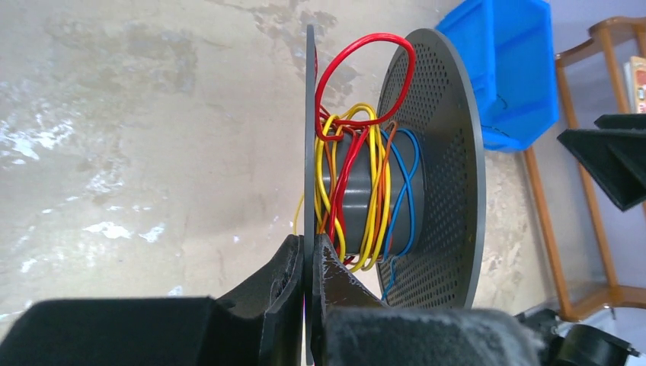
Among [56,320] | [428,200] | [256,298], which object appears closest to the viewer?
[56,320]

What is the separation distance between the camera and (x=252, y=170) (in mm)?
406

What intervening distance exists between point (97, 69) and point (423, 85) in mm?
349

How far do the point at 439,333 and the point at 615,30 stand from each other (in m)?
0.708

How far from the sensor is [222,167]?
0.391 m

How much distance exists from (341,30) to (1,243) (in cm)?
47.0

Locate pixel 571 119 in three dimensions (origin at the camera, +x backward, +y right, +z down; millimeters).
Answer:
(-682, 514, -141)

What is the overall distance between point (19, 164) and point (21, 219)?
0.053 metres

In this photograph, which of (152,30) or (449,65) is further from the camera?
(152,30)

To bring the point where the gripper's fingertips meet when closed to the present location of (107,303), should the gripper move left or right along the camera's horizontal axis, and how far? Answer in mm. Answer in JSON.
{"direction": "left", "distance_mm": 16}

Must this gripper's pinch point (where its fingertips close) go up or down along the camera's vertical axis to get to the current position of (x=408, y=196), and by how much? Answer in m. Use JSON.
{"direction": "up", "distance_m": 0.019}

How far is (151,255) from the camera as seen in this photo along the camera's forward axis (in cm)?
34.8

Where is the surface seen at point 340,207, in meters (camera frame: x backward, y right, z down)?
(-0.170, 0.007, 0.011)

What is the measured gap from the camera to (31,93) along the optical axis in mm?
321

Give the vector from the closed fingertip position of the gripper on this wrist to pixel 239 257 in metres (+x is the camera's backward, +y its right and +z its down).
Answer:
(-0.238, -0.097, 0.059)

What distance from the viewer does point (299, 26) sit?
460 mm

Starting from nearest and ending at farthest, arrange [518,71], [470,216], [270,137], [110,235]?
[470,216], [110,235], [270,137], [518,71]

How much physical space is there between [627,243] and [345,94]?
631 millimetres

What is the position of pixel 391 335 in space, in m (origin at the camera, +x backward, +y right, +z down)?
(-0.032, 0.006, 0.015)

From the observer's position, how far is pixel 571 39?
2.227 ft

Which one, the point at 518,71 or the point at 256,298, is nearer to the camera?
the point at 256,298

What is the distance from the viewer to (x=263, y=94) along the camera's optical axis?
0.424 meters

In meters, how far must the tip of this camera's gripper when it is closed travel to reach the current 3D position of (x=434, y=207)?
0.069

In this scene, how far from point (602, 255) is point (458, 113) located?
2.464ft

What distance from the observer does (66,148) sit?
0.327 m

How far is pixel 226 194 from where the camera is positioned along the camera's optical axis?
15.32 inches
